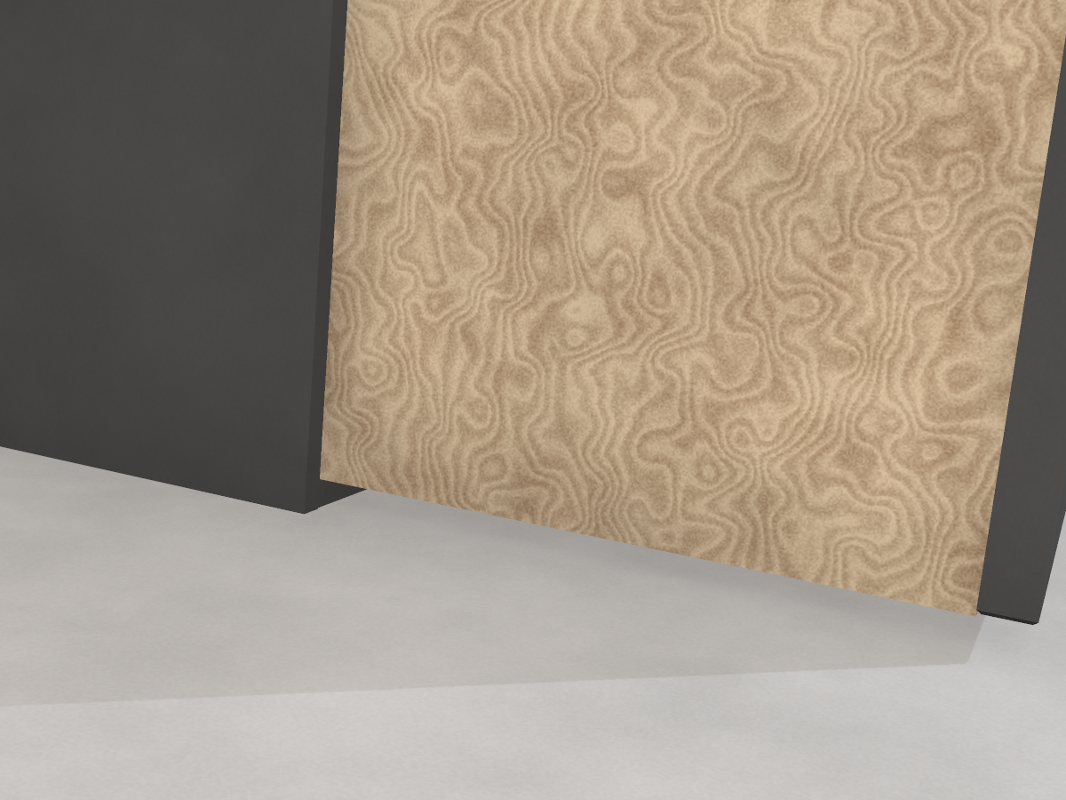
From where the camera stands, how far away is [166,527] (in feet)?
1.006

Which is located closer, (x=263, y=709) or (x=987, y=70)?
(x=263, y=709)

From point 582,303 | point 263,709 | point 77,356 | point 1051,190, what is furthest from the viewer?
point 77,356

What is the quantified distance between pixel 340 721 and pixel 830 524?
0.392ft

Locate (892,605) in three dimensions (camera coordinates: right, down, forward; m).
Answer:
(0.079, 0.045, 0.297)

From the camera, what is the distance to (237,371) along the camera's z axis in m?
0.329

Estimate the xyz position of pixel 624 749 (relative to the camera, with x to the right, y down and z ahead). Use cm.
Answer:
(1.4, 5.6, 21.4)

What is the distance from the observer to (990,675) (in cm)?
26.0

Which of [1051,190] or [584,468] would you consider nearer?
[1051,190]

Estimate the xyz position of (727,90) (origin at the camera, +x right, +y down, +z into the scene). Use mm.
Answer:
(41, -65, 281)

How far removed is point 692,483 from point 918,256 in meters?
0.068

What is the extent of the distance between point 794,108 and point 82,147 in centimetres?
17.9

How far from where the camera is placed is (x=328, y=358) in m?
0.331

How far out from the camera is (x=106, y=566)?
27.7 centimetres

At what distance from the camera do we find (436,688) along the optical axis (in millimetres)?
231

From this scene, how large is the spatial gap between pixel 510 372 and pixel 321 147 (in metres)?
0.068

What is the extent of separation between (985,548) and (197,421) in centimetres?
18.8

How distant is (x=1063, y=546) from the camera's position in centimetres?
35.9

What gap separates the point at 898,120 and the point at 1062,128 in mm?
31

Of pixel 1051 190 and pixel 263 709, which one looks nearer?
pixel 263 709

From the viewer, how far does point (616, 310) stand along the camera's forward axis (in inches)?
11.74

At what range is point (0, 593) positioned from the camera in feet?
0.844

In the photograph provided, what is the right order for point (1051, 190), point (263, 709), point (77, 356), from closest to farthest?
1. point (263, 709)
2. point (1051, 190)
3. point (77, 356)
